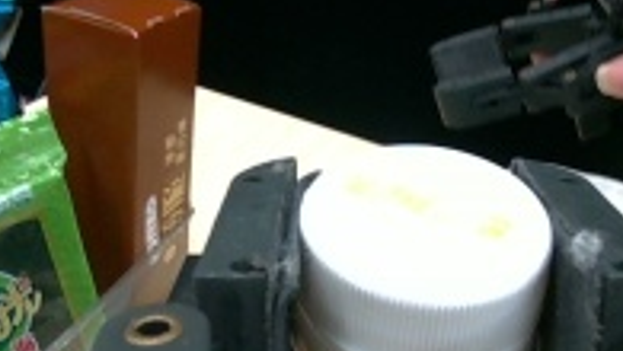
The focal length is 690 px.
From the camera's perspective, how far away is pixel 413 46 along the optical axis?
1.235m

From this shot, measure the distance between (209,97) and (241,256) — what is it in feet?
1.916

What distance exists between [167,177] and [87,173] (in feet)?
0.125

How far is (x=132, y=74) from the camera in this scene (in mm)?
296

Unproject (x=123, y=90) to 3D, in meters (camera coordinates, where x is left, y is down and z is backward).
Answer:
(0.080, -0.036, -0.301)

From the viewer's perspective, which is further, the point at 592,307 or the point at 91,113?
the point at 91,113

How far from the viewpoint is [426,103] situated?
127.7 centimetres

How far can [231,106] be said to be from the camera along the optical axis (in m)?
0.638

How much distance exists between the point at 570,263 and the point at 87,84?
0.265 m

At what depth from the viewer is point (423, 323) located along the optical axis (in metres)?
0.075

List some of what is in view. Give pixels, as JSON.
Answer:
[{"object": "cap", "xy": [426, 240]}]

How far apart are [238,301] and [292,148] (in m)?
0.509

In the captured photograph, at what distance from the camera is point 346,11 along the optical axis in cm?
126.6

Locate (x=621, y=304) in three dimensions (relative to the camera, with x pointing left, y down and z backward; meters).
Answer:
(-0.033, 0.014, -0.073)

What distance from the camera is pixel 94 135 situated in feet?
1.043

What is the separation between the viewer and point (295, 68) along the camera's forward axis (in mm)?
1381

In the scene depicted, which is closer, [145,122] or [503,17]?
[145,122]

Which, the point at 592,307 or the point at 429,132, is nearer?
the point at 592,307
